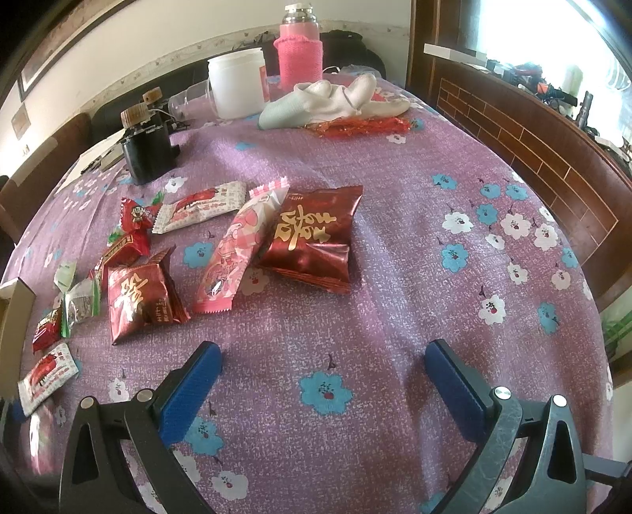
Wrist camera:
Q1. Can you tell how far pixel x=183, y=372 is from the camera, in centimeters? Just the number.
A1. 7.7

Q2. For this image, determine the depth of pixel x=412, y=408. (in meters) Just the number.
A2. 0.092

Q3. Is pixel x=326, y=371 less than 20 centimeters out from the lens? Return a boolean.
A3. true

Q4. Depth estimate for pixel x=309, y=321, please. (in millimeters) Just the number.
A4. 119

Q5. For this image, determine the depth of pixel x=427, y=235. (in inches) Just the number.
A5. 5.9

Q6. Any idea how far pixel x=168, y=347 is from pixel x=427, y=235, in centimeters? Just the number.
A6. 17.3

